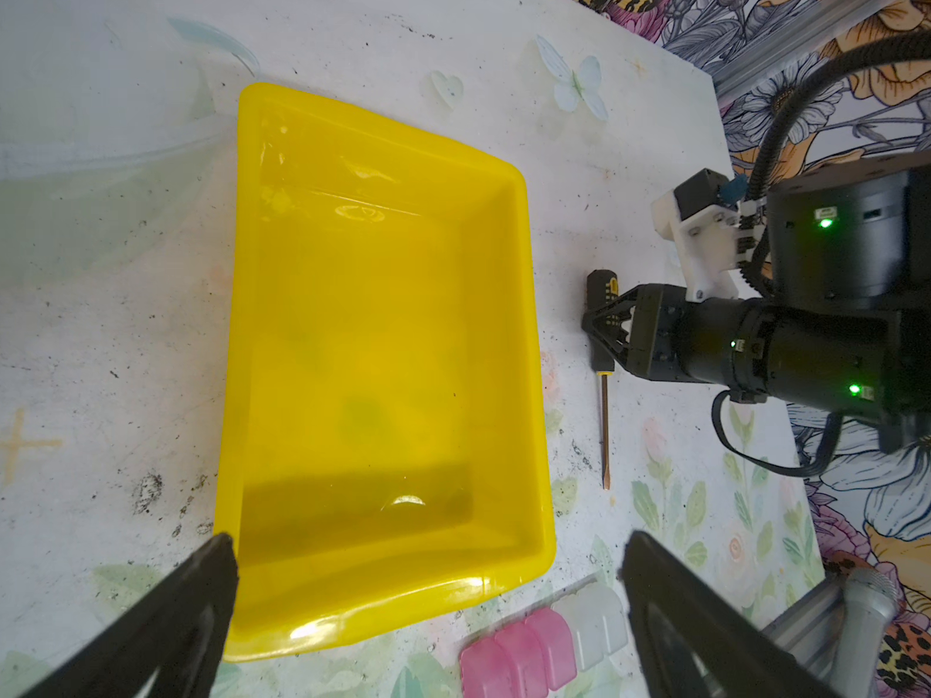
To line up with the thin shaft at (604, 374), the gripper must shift right.
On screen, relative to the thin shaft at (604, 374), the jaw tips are lower.
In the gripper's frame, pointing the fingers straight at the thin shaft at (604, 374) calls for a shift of 161 mm right and 112 mm down.
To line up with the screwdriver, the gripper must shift right.
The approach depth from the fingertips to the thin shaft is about 260 mm.
